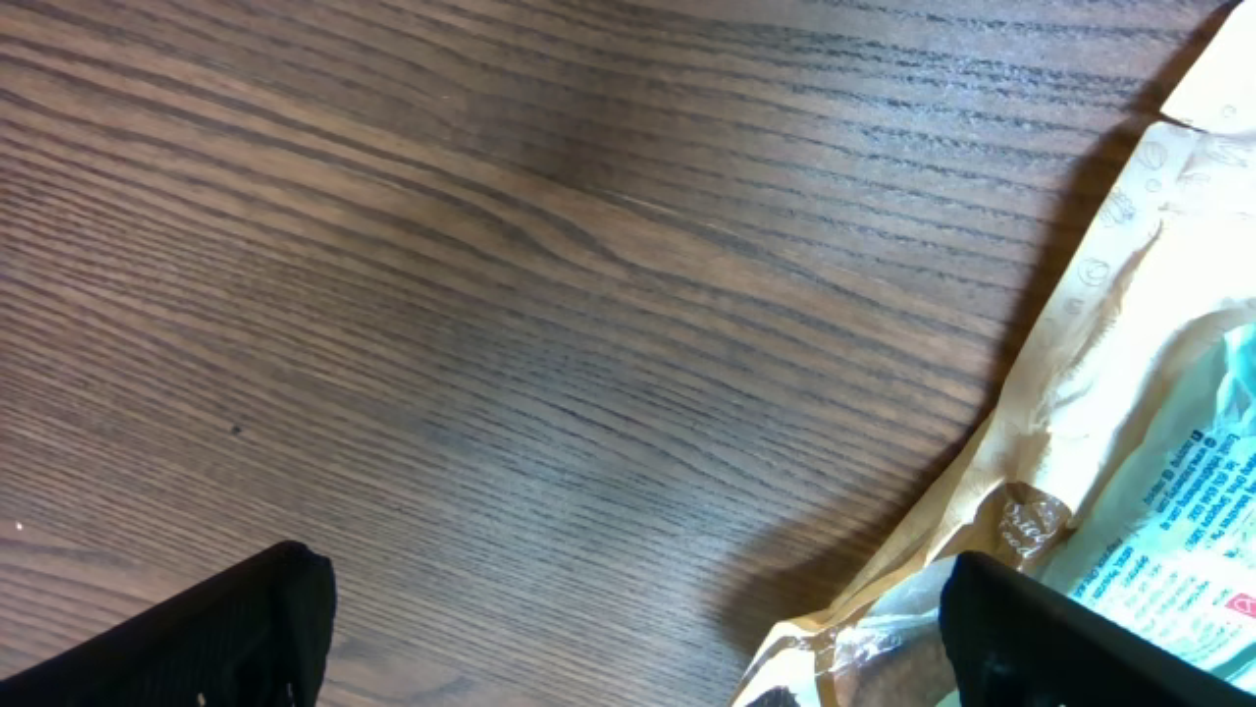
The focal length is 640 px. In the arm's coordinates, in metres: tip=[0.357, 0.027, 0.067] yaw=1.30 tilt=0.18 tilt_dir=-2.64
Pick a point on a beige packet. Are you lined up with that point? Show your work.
Beige packet: at (1158, 283)
Spot straight below the gripper: (663, 395)
Gap right in the picture ≈ 0.100 m
Gap up in the picture ≈ 0.037 m
Picture right, in the arm's axes = (cos(yaw), sin(yaw)) = (cos(1.30), sin(1.30)) = (0.267, 0.964)
Picture up, in the arm's axes = (-sin(yaw), cos(yaw)) = (-0.964, 0.267)
Move = gap right · picture right + gap up · picture up = 0.100 · (0.267, 0.964) + 0.037 · (-0.964, 0.267) = (-0.009, 0.106) m
Target = tip + move = (0.357, 0.027) + (-0.009, 0.106) = (0.348, 0.133) m
Length of the move = √((-0.009)² + 0.106²) = 0.106 m
Lined up (within 0.02 m)? 0.106 ≥ 0.02, so no
